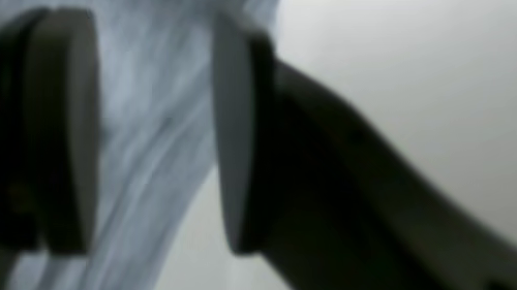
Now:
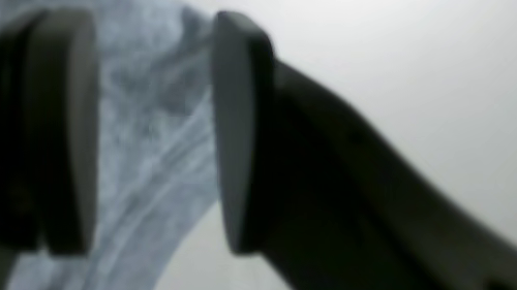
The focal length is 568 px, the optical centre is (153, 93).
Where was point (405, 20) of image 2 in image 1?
out of view
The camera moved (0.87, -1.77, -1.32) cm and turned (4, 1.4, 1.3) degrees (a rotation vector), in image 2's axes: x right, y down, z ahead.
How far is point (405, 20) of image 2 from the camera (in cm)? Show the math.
Match in image 1: out of view, so can't triangulate
Depth ≈ 29.8 cm
